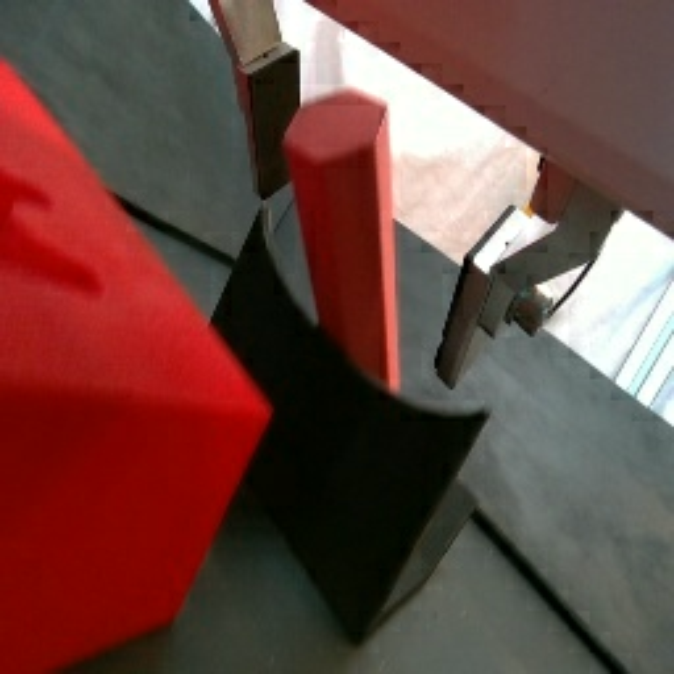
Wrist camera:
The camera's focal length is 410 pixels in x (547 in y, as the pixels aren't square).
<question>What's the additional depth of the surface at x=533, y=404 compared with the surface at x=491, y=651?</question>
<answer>19.7 cm, approximately.</answer>
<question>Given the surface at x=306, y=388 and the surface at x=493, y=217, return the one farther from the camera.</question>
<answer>That's the surface at x=493, y=217.</answer>
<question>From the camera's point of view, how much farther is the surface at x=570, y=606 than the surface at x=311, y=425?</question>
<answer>Depth difference is 13.6 cm.</answer>
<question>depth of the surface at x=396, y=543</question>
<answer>Roughly 13.8 cm from the viewpoint.</answer>
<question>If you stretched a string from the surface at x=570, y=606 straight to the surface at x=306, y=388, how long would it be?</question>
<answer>About 26.2 cm.</answer>
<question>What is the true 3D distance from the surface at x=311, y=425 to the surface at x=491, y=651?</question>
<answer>About 12.5 cm.</answer>
